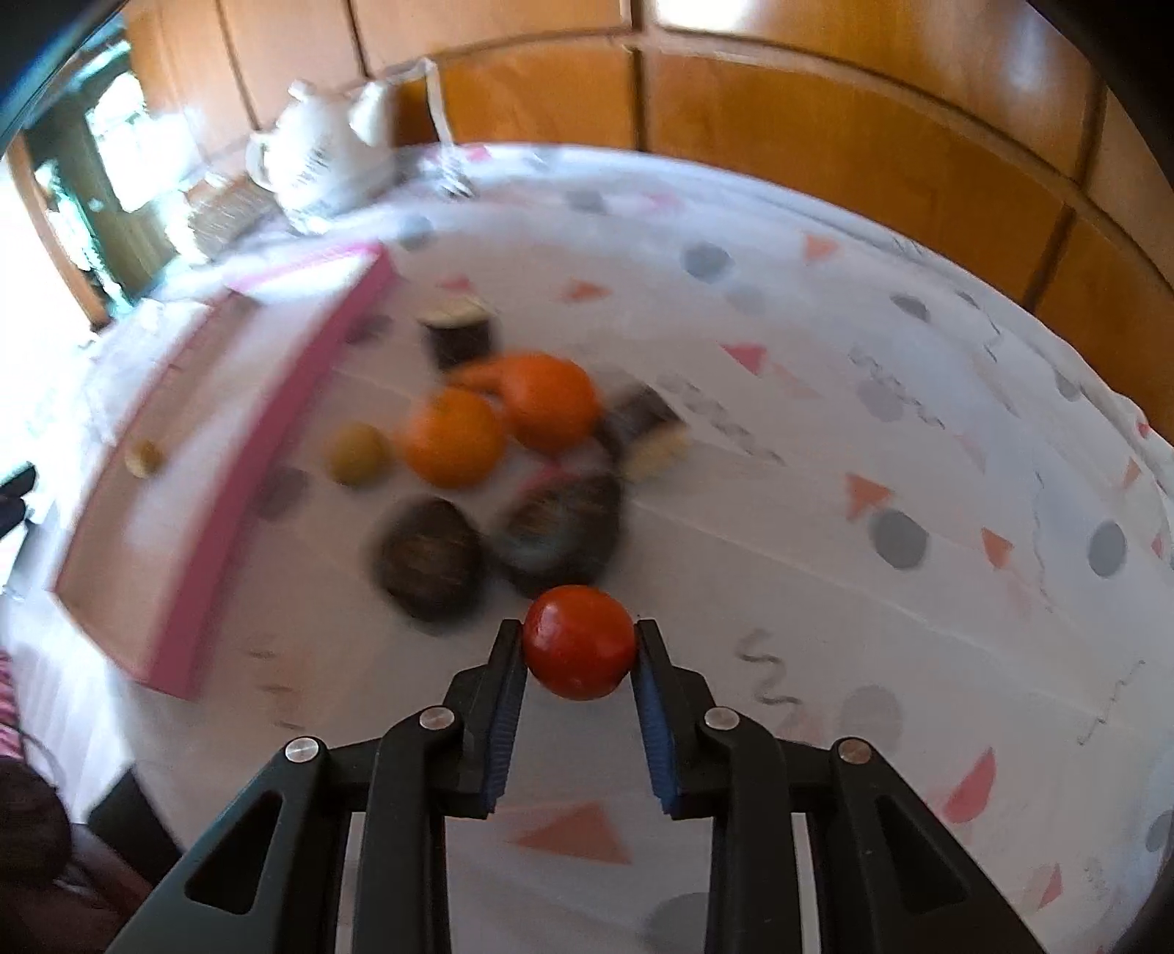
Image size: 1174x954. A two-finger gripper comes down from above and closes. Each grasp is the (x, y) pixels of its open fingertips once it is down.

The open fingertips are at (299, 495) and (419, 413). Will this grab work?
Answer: Yes

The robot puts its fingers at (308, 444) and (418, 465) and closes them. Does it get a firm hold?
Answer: No

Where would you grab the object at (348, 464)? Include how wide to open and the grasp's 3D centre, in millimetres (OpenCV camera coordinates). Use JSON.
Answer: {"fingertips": [[341, 511], [388, 420]], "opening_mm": 52, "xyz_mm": [-96, -22, 189]}

